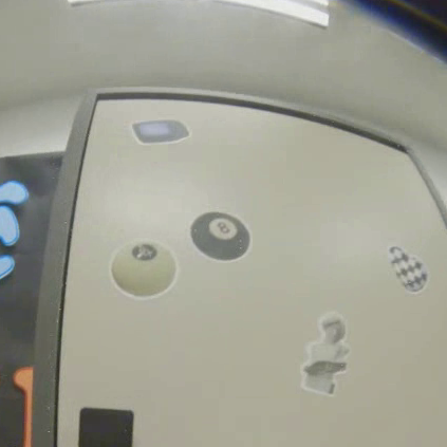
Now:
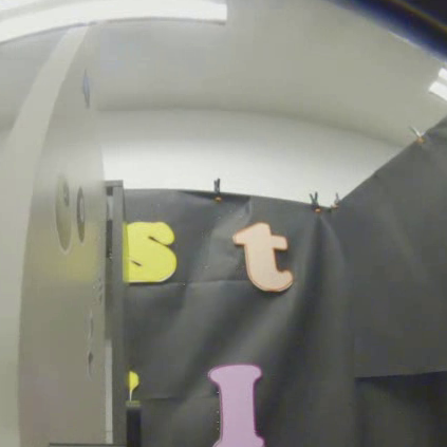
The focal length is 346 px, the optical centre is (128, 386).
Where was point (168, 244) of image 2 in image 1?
hidden
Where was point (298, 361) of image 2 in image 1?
hidden
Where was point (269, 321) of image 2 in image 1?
hidden
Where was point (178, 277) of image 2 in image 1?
hidden
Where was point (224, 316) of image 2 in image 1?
hidden
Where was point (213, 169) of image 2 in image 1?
hidden
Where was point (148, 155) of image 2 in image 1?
hidden
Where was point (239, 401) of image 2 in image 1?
hidden
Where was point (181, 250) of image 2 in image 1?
hidden
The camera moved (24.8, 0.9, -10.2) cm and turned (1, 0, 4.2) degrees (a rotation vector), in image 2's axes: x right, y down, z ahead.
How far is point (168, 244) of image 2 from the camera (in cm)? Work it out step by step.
Match in image 1: hidden, so can't triangulate
Estimated depth ≈ 105.4 cm
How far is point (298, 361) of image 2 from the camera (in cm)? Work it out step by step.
Match in image 1: hidden, so can't triangulate
Estimated depth ≈ 101.5 cm
